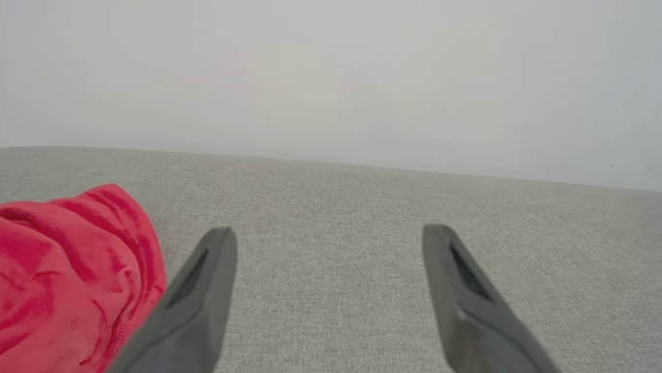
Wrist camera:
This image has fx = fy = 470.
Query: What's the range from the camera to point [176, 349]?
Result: 2.9 inches
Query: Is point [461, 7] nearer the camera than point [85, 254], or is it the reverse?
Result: point [85, 254]
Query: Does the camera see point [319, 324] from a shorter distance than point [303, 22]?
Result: yep
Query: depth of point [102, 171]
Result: 15.1 inches
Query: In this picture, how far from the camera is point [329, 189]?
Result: 14.4 inches
